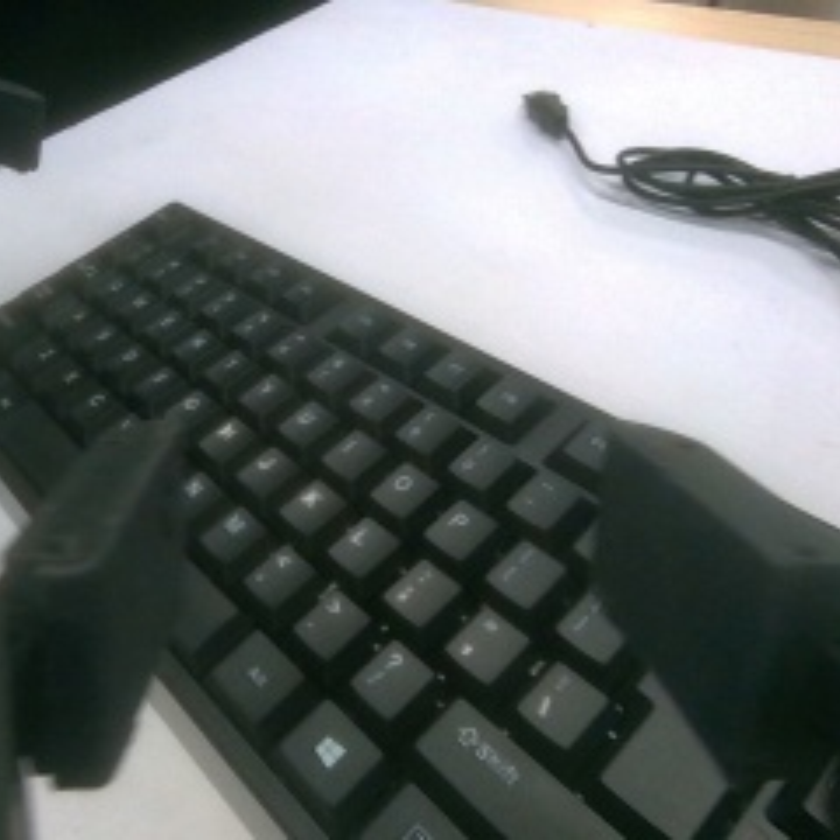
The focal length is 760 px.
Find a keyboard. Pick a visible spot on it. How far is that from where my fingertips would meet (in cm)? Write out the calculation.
Where the fingertips would meet: at (381, 464), depth ≈ 11.2 cm
Keyboard: at (400, 673), depth ≈ 16.0 cm
Forward = object depth - fingertip depth = 16.0 - 11.2 = 4.8 cm
Right of the fingertips ≈ 0.8 cm
Down from the fingertips ≈ 4.7 cm
Total distance = √(forward² + right² + down²) = √(4.8² + 0.8² + 4.7²) = 6.8 cm
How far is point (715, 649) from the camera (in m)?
0.074
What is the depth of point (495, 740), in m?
0.147
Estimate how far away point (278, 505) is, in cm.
20.1
